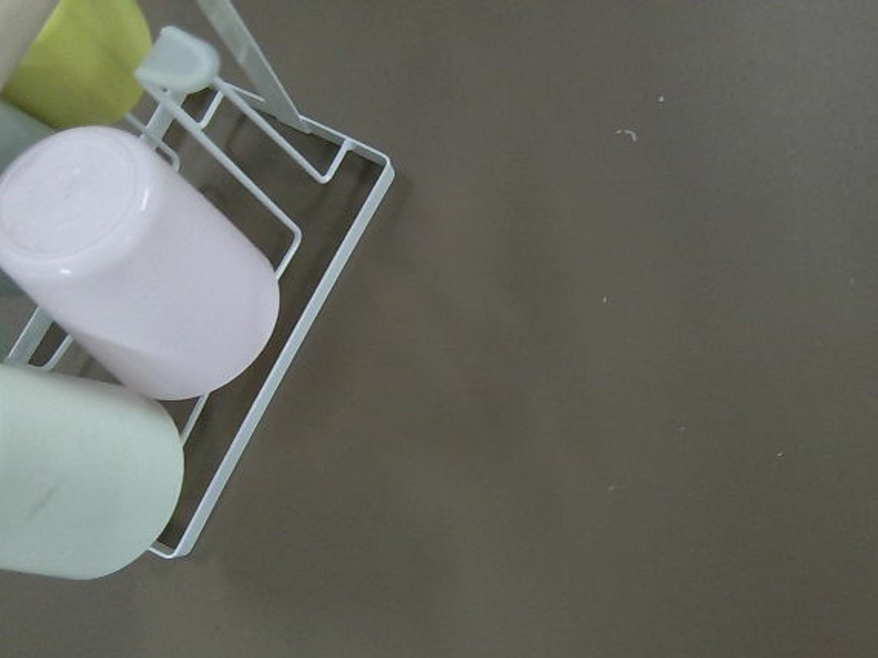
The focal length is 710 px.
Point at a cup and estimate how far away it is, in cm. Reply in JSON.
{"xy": [111, 241], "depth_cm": 23.1}
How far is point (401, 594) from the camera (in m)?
0.352
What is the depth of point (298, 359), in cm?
38.0
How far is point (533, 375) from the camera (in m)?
0.367
